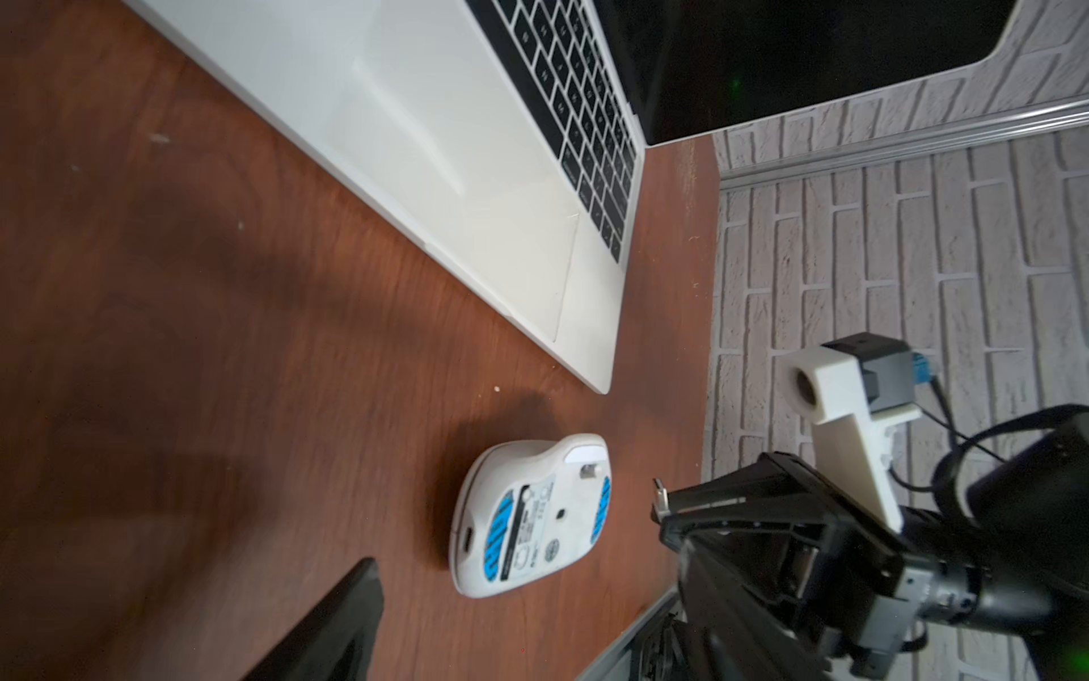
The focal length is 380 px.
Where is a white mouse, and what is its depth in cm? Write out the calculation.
Location: (531, 512)
Edges: (521, 440), (536, 579)
Apparent span = sqrt((536 - 521)^2 + (579 - 440)^2) = 140 px
Actual span ≈ 5.8 cm
Depth = focal length * actual span / apparent span = 380 * 5.8 / 140 = 15.7 cm
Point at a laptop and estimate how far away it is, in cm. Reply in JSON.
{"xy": [482, 114], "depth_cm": 15.5}
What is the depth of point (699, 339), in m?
0.607
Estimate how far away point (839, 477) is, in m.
0.210
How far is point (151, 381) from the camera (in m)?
0.082
